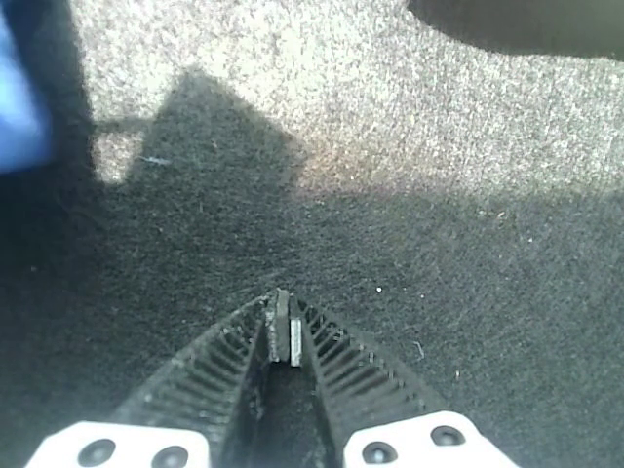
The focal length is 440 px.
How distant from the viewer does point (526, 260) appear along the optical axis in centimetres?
13.5

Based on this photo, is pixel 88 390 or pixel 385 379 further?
pixel 88 390

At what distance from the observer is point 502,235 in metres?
0.13

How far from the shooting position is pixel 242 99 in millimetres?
127

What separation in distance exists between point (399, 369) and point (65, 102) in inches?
4.45

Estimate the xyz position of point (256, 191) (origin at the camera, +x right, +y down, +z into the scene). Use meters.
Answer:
(-0.015, -0.011, 0.128)

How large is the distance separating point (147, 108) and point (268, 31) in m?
0.04

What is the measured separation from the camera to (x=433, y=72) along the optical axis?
0.13 meters

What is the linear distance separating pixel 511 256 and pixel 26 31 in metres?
0.15

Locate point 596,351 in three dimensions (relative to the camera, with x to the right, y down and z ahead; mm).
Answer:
(89, 38, 136)

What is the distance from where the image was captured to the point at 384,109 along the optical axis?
130 millimetres

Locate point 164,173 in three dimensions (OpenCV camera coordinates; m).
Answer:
(-0.041, -0.016, 0.127)

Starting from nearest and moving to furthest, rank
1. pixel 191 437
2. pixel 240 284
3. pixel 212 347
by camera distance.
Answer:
pixel 191 437 < pixel 212 347 < pixel 240 284

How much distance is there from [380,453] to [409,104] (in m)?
0.10

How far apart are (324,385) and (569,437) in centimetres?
9.5

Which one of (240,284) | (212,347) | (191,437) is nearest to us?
(191,437)

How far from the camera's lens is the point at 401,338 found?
133 millimetres

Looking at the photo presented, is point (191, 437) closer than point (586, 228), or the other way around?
point (191, 437)

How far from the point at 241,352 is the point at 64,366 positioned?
0.06 metres

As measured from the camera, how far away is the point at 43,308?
0.412 ft

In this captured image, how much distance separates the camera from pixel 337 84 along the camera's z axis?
0.423 ft

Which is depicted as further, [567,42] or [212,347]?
[567,42]

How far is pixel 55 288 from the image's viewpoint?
0.412 ft
